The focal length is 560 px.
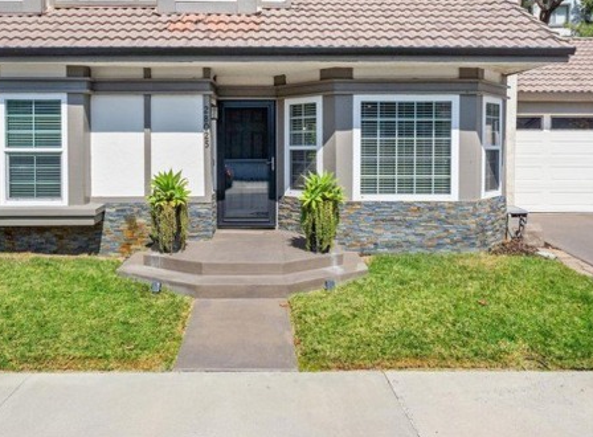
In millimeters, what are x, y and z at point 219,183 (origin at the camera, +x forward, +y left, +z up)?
(9923, 1344, 647)

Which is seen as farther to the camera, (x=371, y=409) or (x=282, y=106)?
(x=282, y=106)

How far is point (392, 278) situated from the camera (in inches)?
305

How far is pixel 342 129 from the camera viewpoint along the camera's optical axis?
8938mm

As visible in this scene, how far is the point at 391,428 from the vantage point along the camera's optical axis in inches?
172

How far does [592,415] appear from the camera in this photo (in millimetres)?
4507

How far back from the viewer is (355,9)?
906 centimetres

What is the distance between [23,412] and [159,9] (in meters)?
6.71

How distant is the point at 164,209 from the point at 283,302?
90.2 inches

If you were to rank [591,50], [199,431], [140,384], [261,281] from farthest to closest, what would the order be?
[591,50] > [261,281] > [140,384] > [199,431]

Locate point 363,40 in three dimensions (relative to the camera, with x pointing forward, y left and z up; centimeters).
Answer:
(812, -101, 269)

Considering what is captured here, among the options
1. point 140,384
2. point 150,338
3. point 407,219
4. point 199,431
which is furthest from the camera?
point 407,219

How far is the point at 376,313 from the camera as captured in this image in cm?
660

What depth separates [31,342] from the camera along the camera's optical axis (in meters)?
5.97

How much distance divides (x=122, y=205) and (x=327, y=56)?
403cm

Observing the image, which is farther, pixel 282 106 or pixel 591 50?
pixel 591 50

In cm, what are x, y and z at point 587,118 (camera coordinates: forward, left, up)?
(1292, -701, 241)

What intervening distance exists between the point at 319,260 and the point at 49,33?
5340 mm

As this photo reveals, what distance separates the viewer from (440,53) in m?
8.03

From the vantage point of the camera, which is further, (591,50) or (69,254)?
(591,50)

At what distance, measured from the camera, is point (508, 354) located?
18.3ft

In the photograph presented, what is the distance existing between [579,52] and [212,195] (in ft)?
35.5

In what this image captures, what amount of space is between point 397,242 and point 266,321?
10.7ft
